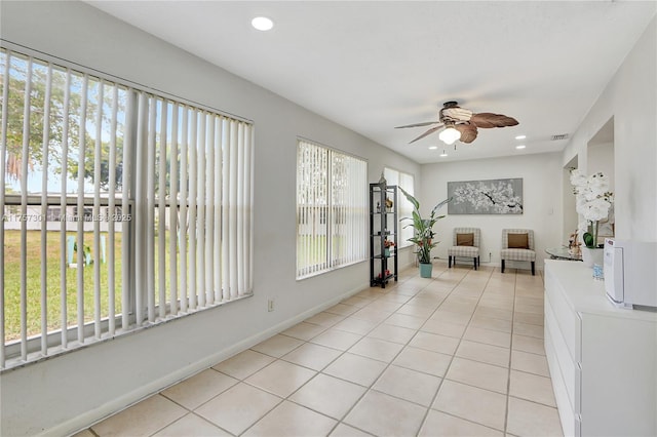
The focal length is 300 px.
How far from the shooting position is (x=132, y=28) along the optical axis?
2.02 m

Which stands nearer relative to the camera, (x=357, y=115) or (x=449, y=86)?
(x=449, y=86)

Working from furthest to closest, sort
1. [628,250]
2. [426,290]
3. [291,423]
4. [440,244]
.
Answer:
[440,244], [426,290], [291,423], [628,250]

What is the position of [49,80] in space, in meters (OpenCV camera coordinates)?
(-1.54, -0.76, 1.67)

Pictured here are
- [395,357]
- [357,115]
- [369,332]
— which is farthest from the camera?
[357,115]

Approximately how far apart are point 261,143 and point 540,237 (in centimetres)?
637

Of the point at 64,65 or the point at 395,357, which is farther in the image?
the point at 395,357

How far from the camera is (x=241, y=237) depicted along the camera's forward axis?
2.78 metres

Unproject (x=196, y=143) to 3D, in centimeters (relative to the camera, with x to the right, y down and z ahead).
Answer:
(-104, -59, 238)

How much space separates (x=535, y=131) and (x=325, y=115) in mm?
3243

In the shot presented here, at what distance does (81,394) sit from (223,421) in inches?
32.9

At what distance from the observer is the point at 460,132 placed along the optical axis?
3418 mm

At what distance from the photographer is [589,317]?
1471mm

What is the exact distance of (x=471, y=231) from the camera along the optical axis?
6969 millimetres

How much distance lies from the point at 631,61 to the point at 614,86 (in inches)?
19.8

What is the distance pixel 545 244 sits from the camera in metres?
6.43

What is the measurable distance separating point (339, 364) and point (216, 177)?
73.4 inches

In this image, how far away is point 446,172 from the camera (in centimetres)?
746

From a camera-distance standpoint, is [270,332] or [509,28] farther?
[270,332]

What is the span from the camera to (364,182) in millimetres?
5035

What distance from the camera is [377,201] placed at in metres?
5.38

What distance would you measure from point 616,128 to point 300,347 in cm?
338

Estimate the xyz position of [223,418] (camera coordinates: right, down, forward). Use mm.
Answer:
(-649, 1232, 1871)
